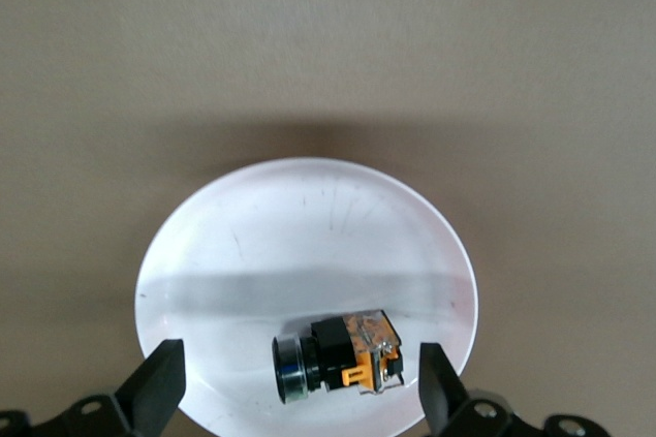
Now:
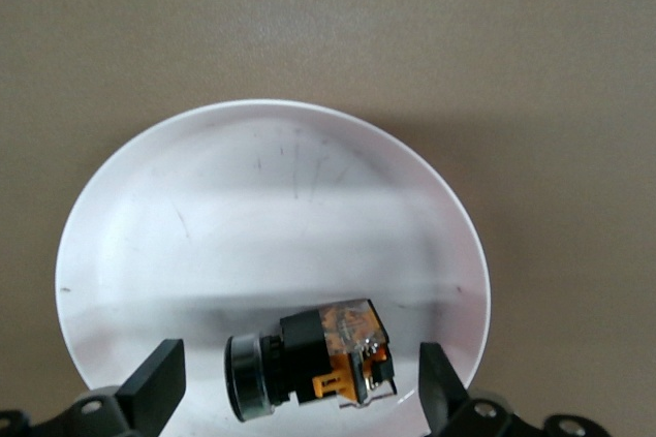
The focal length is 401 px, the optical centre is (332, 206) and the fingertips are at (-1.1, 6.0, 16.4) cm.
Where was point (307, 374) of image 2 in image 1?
[337, 367]
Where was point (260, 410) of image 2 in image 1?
[300, 395]
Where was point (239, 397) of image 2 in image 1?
[285, 383]
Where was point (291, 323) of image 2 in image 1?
[322, 328]
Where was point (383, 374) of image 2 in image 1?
[395, 369]
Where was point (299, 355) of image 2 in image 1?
[331, 353]
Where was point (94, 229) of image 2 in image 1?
[168, 248]
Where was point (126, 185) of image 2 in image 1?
[195, 214]
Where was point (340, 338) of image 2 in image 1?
[363, 340]
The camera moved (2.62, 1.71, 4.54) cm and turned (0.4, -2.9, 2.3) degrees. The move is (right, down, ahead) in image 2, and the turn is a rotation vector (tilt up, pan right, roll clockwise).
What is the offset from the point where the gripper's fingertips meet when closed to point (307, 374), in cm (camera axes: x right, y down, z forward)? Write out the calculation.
Same point in image 1: (337, 367)
Lens distortion: small
Corrected for the turn = (337, 367) rotated by (-0.4, 2.9, -2.3) degrees = (364, 370)
Parallax in x = 364 - 307 = 57 px
Pixels from centre = 364 - 332 = 32 px
Depth = (focal length · move right - pixels from centre · move ahead) / parallax = (401 · 2.62 - 32 · 4.54) / 57 = (1050.62 - 145.28) / 57 = 905.34 / 57 = 15.9 cm
Right of the camera = (x - centre x) · depth / focal length = (307 - 332) · 15.9 / 401 = -1.0 cm
Down from the camera = (y - centre y) · depth / focal length = (374 - 206) · 15.9 / 401 = 6.7 cm
From the fingertips = (right, down, depth) - fingertips = (-1.0, 6.7, 15.9) - (-1.1, 6.0, 16.4) = (0.1, 0.7, -0.5) cm
If I closed now, would that point be between the fingertips? yes
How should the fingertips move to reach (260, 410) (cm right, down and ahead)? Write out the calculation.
Same point in image 1: (300, 395)
Lens distortion: small
Corrected for the turn = (300, 395) rotated by (-0.4, 2.9, -2.3) degrees = (328, 399)
Parallax in x = 328 - 260 = 68 px
Pixels from centre = 328 - 332 = -4 px
Depth = (focal length · move right - pixels from centre · move ahead) / parallax = (401 · 2.62 - (-4) · 4.54) / 68 = (1050.62 - (-18.16)) / 68 = 1068.78 / 68 = 15.7 cm
Right of the camera = (x - centre x) · depth / focal length = (260 - 332) · 15.7 / 401 = -2.8 cm
Down from the camera = (y - centre y) · depth / focal length = (410 - 206) · 15.7 / 401 = 8.0 cm
From the fingertips = (right, down, depth) - fingertips = (-2.8, 8.0, 15.7) - (-1.1, 6.0, 16.4) = (-1.7, 2.0, -0.7) cm
If I closed now, would that point be between the fingertips? no
